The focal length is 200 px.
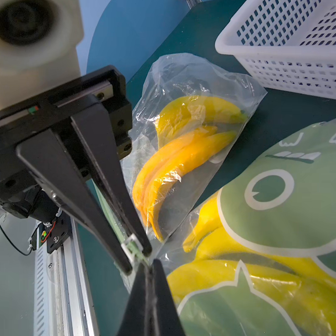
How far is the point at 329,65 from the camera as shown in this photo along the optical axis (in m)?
0.247

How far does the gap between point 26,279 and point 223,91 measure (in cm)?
55.1

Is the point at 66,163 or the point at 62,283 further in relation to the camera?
the point at 62,283

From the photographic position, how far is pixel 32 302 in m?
0.393

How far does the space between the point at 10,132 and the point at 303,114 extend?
1.135ft

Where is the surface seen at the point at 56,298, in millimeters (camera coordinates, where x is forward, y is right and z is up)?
(365, -208, -227)

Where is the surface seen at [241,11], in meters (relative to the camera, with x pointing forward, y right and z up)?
(0.335, 0.115, 0.233)

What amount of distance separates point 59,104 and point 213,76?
0.295 meters

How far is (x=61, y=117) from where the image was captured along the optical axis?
0.326 feet

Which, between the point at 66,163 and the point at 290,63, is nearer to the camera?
the point at 66,163

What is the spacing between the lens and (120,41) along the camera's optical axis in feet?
2.224

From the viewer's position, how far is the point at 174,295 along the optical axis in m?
0.224

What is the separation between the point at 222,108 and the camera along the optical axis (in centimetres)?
32.6

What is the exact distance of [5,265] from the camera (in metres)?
0.523

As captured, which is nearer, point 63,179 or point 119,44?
point 63,179

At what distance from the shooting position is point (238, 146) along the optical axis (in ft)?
1.111

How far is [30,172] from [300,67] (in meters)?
0.315
